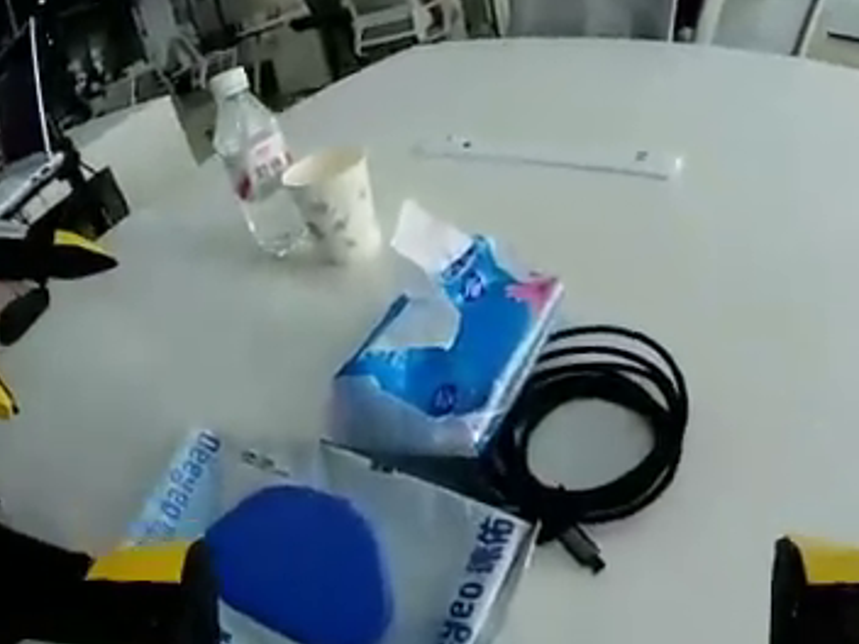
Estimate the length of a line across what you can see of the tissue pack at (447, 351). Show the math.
True size ≈ 7.7 cm
Endpoints: (380, 324), (522, 381)
Apparent size = √((522 - 380)² + (381 - 324)²) = 153 px
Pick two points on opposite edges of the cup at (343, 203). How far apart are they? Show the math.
True size ≈ 5.6 cm
Endpoints: (304, 217), (369, 195)
Apparent size = √((369 - 304)² + (217 - 195)²) = 69 px
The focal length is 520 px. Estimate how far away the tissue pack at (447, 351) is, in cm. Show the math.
Depth = focal length · true size / apparent size = 520 · 7.7 / 153 = 26.2 cm
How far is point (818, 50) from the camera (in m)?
3.271
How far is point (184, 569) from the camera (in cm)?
8.1
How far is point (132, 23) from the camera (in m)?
3.928
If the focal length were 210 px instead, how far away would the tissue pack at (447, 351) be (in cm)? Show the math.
Depth = focal length · true size / apparent size = 210 · 7.7 / 153 = 10.6 cm
